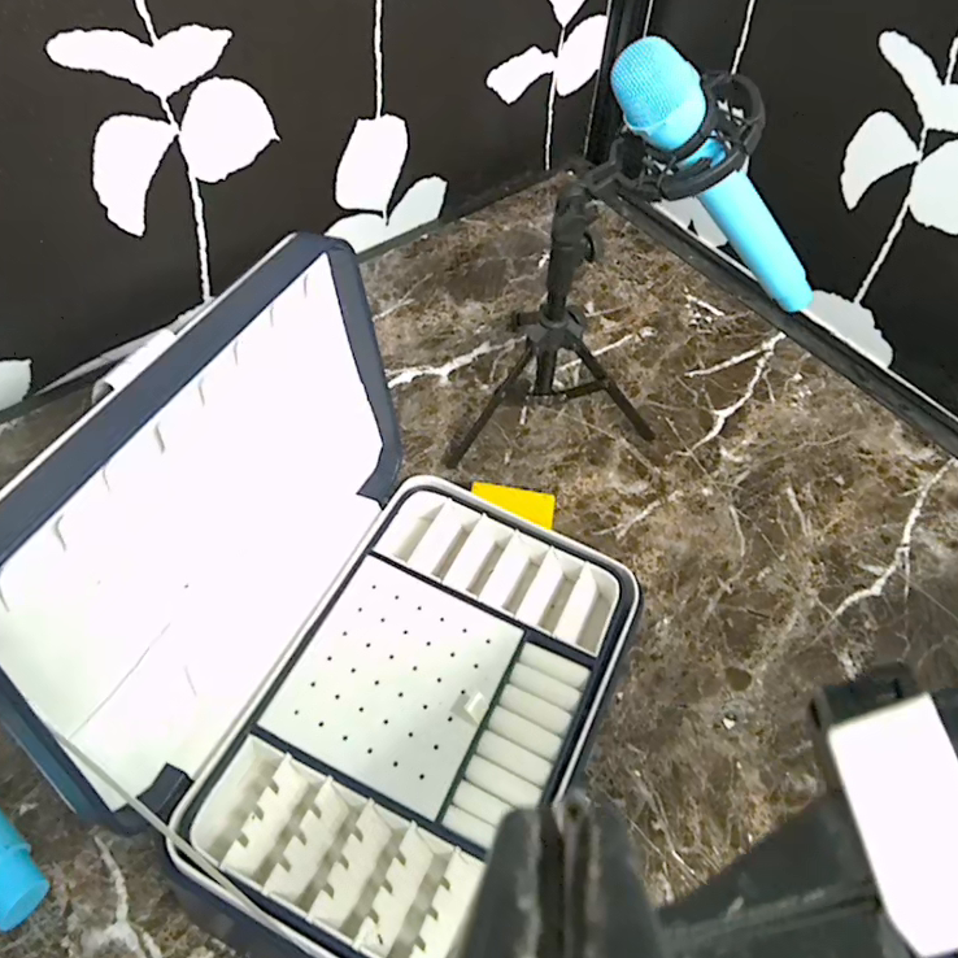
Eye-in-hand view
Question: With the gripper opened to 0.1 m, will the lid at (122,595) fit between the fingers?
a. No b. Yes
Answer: a

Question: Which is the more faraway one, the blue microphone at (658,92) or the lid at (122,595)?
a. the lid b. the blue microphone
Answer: b

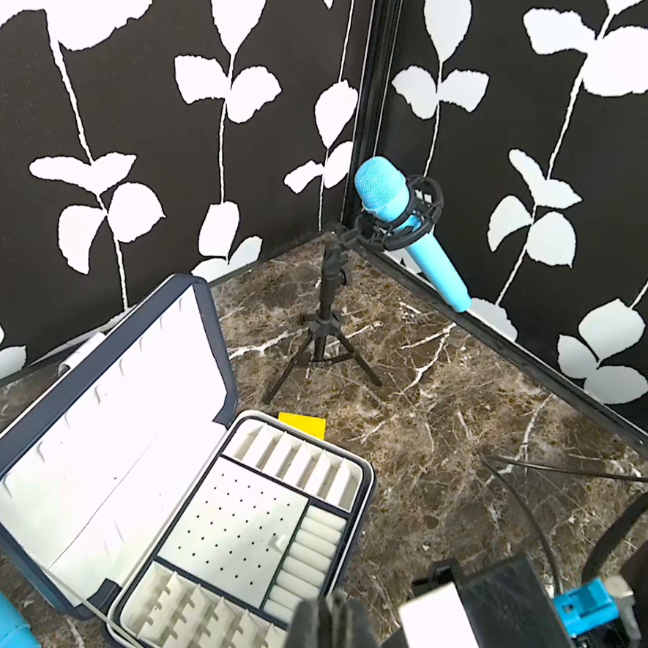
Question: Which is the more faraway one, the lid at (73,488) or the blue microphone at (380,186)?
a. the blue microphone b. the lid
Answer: a

